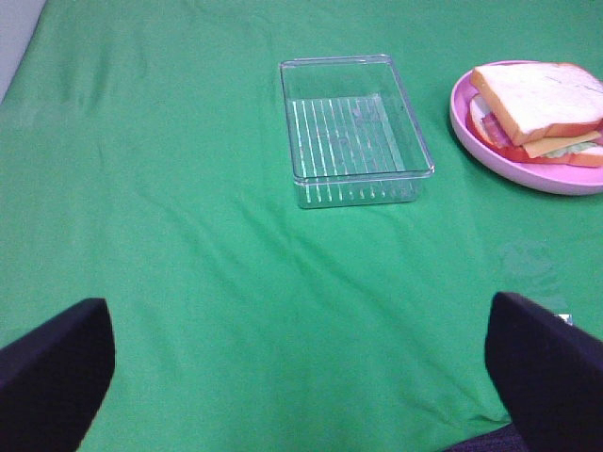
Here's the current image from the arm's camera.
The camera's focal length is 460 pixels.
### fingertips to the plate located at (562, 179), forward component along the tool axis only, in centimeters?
32.9

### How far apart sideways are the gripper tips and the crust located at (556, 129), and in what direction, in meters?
right by 0.264

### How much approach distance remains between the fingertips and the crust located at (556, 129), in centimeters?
36.4

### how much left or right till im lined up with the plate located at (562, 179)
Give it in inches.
right by 10.2

